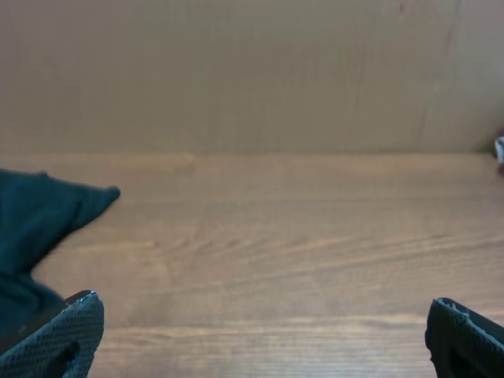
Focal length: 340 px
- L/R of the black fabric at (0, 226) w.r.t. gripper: left
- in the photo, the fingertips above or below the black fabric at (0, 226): below
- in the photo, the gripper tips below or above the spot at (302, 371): above
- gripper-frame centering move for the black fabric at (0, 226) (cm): left: 29.9 / down: 13.1
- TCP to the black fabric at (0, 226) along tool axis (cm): 25.1
